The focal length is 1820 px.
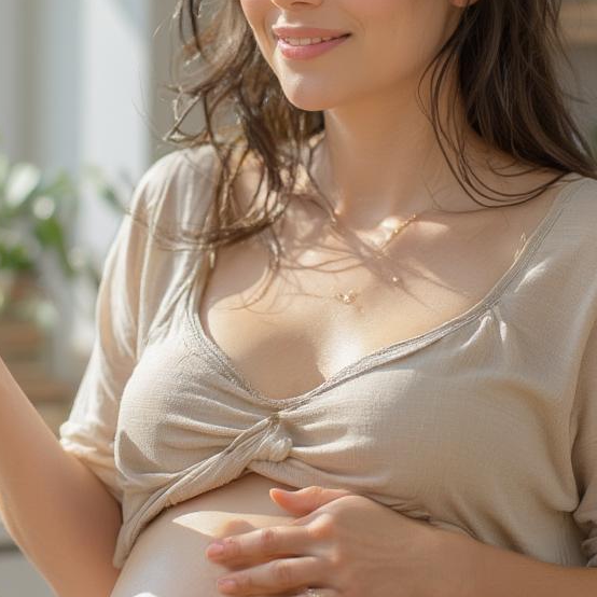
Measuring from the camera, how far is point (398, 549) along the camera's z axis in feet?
5.30

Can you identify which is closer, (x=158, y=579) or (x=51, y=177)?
(x=158, y=579)

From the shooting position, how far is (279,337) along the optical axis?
1.79 meters

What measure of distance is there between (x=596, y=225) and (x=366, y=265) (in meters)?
0.25

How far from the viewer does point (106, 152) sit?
3.49 m

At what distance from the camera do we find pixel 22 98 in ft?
12.0

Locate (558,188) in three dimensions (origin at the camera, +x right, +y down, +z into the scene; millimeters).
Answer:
(257, -109, 1803)

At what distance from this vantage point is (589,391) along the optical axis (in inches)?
66.6

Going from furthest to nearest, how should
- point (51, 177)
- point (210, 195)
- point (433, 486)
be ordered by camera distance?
point (51, 177)
point (210, 195)
point (433, 486)

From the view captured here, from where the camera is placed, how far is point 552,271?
1.72 m

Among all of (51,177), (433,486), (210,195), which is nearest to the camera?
(433,486)

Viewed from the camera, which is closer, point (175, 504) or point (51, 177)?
point (175, 504)

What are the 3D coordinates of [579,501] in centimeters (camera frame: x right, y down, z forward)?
(27, 19, 176)

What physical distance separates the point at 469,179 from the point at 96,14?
5.86ft

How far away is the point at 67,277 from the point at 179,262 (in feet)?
4.98

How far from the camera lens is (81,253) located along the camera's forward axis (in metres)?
3.52

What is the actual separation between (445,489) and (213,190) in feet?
1.58

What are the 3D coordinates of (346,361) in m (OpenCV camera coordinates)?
(0.05, 0.06, 1.73)

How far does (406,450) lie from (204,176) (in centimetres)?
48

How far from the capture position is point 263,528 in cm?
164

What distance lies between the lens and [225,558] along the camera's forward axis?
1.63 meters

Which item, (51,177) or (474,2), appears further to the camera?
(51,177)

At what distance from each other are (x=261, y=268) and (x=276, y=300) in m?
0.06
